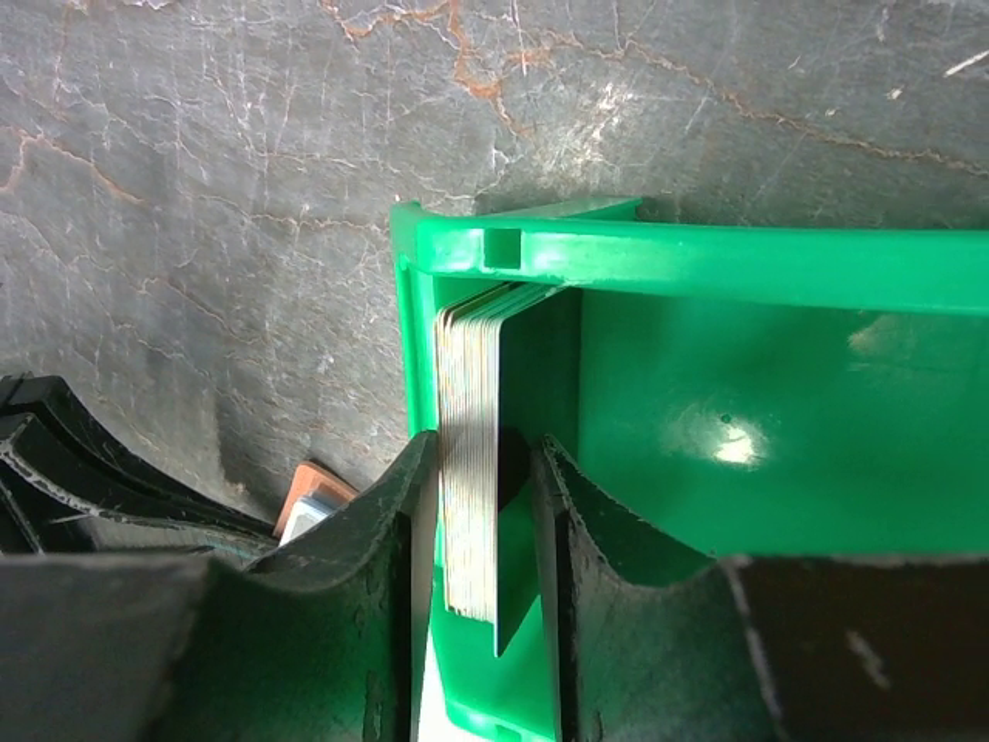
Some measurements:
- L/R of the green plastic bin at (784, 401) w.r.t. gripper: Right.
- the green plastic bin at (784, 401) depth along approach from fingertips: 15 millimetres.
